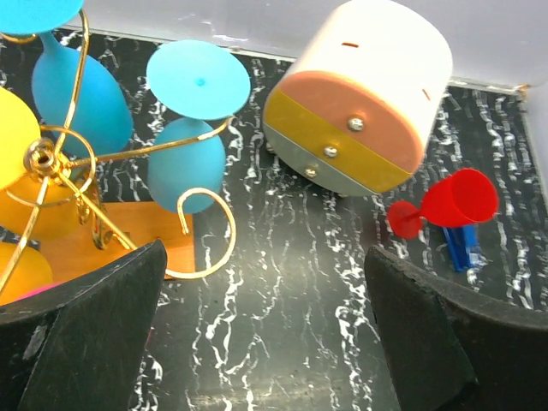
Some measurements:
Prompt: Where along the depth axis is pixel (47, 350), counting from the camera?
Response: 7.1cm

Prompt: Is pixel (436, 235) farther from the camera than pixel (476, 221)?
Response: yes

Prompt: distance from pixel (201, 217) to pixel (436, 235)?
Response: 44.9cm

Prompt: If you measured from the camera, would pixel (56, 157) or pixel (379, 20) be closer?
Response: pixel (56, 157)

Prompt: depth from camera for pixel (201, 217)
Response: 54.9cm

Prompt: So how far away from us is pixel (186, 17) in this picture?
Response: 60.8cm

